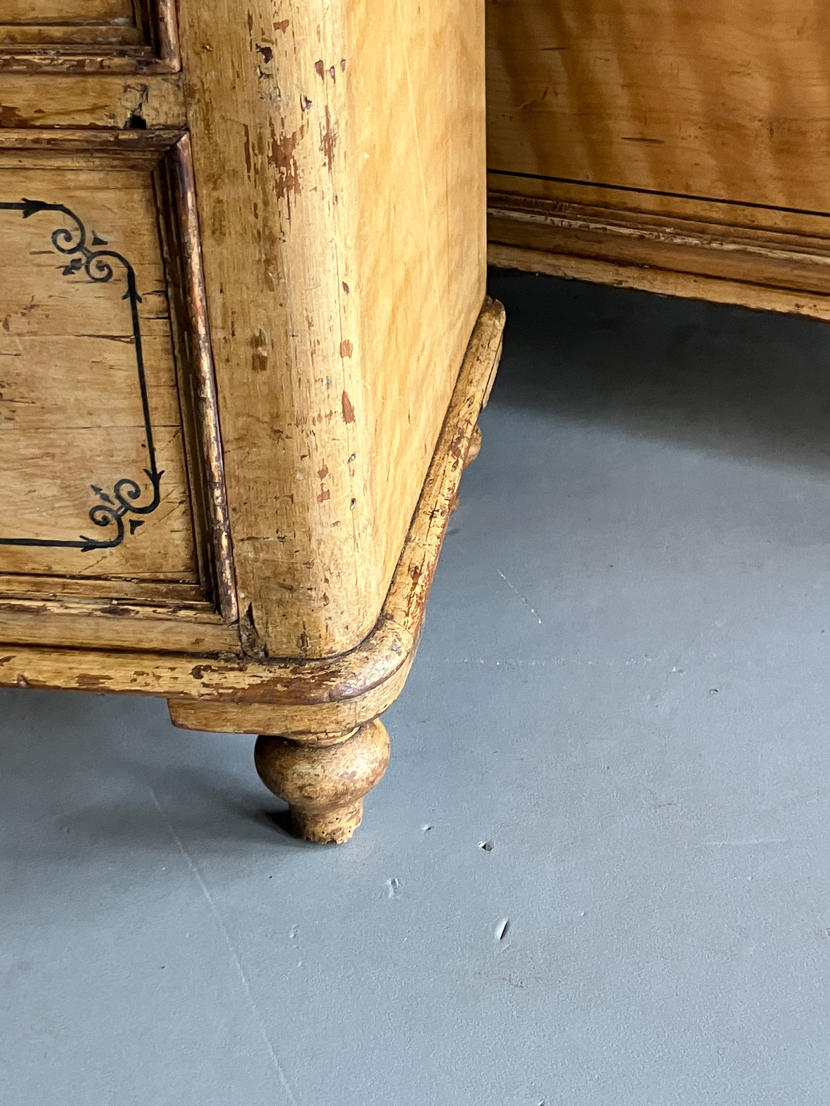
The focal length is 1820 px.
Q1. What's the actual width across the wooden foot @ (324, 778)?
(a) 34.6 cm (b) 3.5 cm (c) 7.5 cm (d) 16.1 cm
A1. c

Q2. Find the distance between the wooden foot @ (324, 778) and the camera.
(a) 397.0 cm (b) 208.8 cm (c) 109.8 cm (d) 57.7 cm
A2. c

